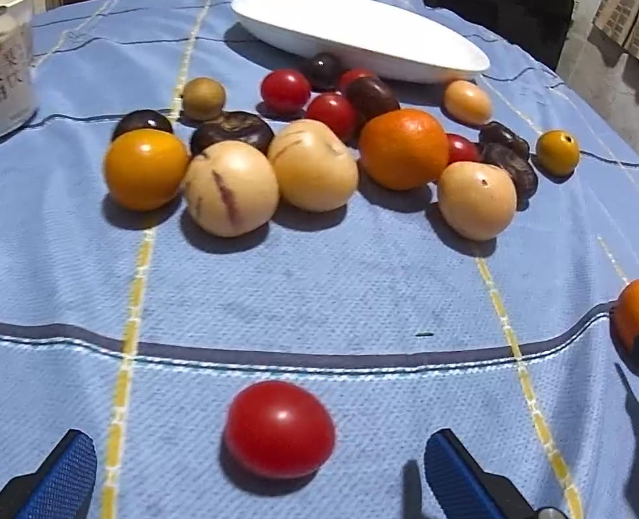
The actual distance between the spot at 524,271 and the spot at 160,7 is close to 52.4 centimetres.
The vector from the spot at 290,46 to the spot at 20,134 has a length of 21.1 centimetres.
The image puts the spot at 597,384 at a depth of 13.6 centimetres.
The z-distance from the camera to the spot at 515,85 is 40.8 centimetres.
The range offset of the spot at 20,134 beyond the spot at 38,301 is 7.8 centimetres.
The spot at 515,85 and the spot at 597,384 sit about 39.3 centimetres from each other.
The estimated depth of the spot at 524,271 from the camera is 19.7 centimetres.
